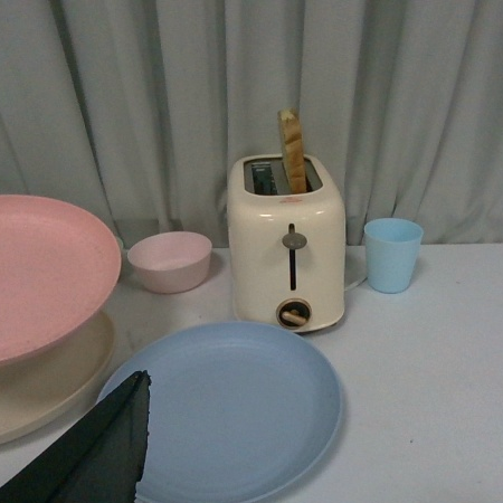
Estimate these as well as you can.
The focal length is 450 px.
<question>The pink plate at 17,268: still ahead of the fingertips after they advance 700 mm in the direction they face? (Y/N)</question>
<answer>N</answer>
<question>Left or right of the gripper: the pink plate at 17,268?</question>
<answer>Left</answer>
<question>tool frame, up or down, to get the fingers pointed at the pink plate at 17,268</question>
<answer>Down</answer>
